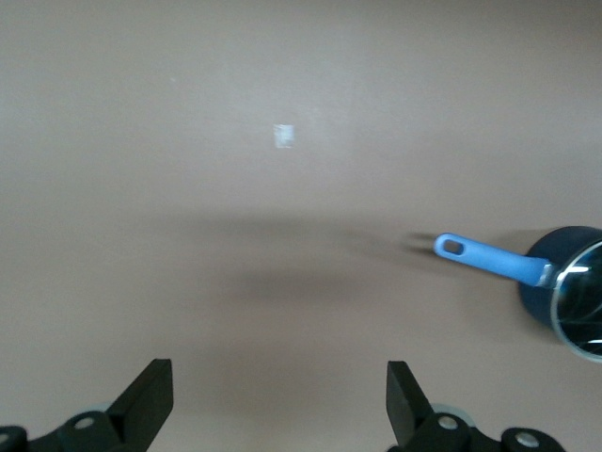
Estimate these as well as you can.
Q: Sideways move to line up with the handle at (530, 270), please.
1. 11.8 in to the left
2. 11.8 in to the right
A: 2.
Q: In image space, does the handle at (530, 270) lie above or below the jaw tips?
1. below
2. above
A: 2.
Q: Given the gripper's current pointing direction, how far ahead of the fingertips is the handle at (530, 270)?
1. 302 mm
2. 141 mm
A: 1.
